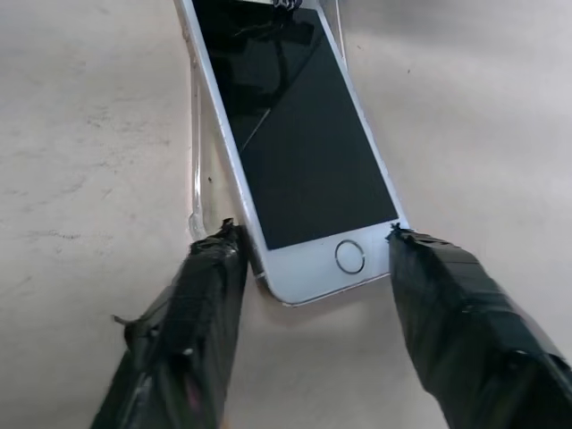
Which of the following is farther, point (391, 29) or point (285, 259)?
point (391, 29)

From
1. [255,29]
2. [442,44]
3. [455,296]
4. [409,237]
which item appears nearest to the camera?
[455,296]

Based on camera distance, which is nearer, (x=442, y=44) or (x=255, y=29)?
(x=255, y=29)

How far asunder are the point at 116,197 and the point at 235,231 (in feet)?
0.124

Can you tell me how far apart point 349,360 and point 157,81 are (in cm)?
10.8

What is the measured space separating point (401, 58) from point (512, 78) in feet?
0.194

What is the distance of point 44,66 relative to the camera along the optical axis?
106mm

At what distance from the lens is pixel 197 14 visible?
0.115 m

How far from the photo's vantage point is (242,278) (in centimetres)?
9.6

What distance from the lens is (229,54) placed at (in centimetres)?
11.4

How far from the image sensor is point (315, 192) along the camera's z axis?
108 mm

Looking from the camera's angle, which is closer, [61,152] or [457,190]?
[61,152]

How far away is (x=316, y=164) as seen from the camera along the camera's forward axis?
11.2cm

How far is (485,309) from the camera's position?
6.1cm

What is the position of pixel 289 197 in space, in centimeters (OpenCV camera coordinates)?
(0.2, -0.5, 10.4)

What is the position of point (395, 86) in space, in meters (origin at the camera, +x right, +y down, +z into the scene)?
(0.046, -0.051, 0.141)

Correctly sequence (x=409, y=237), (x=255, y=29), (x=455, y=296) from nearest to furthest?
(x=455, y=296) < (x=409, y=237) < (x=255, y=29)

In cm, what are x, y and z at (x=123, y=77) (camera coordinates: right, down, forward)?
(-5.0, -4.3, 11.2)

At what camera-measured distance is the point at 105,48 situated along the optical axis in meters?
0.112

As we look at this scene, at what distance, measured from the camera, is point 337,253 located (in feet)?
0.342

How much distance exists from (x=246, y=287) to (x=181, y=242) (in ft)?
0.078

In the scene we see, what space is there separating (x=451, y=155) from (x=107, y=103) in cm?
12.8

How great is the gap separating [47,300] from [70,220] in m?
0.022
